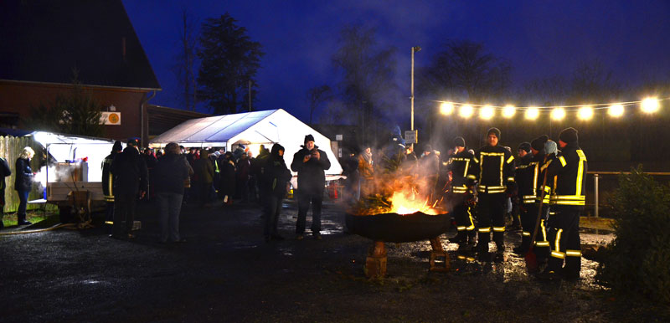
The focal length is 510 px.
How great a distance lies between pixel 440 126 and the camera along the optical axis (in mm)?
36406

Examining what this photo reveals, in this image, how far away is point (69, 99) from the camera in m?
19.5

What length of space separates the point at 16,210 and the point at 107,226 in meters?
6.07

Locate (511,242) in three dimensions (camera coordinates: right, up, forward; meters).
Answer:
(3.14, -1.44, 9.10)

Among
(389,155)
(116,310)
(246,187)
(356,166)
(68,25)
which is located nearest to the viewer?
(116,310)

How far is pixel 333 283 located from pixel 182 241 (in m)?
3.99

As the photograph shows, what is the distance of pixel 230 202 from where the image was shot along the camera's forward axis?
16.2 meters

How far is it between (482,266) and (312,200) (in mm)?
3483

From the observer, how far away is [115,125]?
85.9 feet

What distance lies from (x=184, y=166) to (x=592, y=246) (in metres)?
6.96

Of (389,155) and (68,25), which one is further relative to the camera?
(68,25)

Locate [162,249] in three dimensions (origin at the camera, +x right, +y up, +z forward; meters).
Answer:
(-2.82, -1.45, 8.35)

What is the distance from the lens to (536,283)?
6.15 m

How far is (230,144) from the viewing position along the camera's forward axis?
21031 millimetres

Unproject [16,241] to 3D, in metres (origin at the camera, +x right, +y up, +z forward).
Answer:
(-5.69, -1.43, 9.12)

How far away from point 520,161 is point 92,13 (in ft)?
87.9

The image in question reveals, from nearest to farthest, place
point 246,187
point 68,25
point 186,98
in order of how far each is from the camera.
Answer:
point 246,187 < point 68,25 < point 186,98

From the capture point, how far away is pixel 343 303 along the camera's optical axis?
209 inches

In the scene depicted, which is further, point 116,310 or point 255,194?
point 255,194

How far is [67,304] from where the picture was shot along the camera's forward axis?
529cm

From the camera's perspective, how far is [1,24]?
25.4 m

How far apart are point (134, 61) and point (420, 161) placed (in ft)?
69.3

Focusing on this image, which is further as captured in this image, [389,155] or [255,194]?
[255,194]
